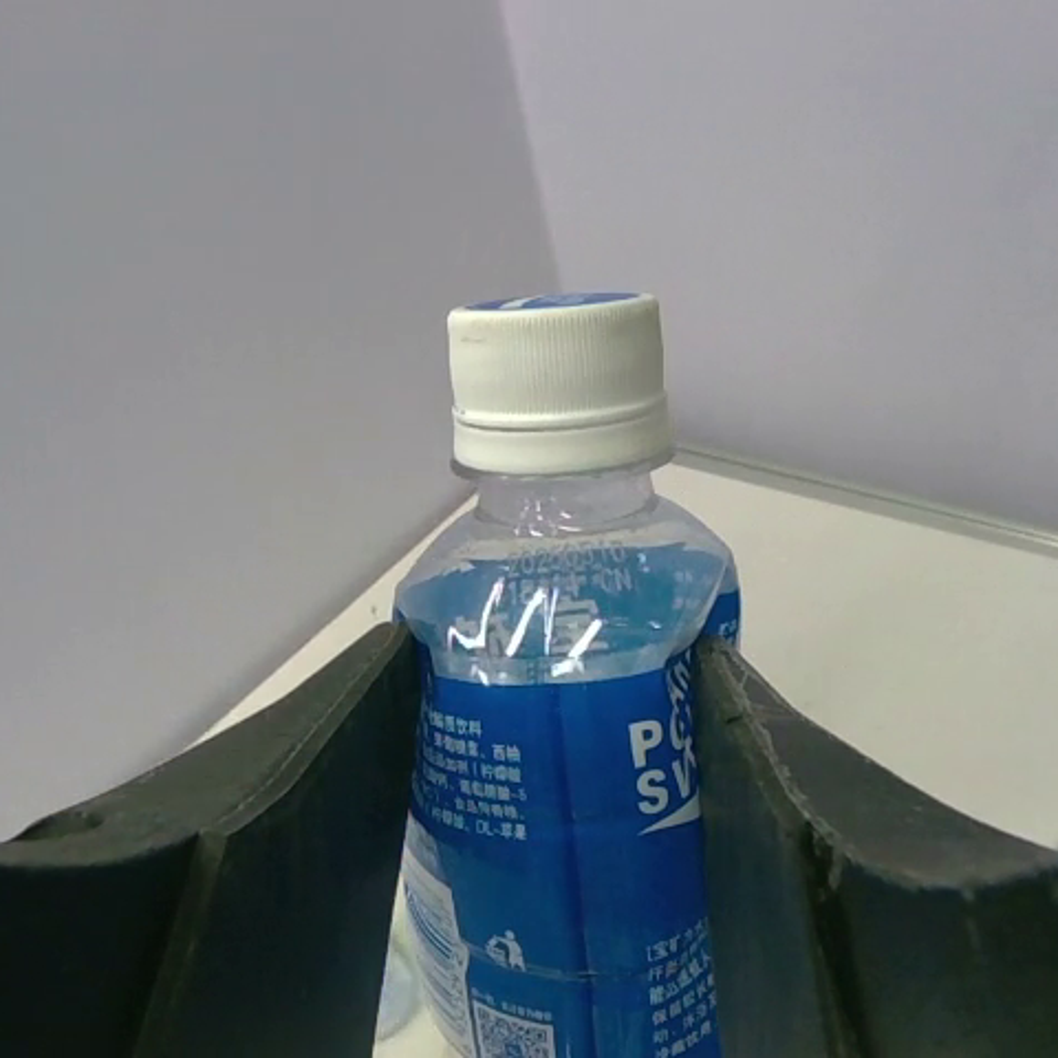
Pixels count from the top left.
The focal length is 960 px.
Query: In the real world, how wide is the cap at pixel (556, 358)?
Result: Just about 2.8 centimetres.
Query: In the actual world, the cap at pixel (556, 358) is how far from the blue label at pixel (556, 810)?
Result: It's about 5.8 centimetres.
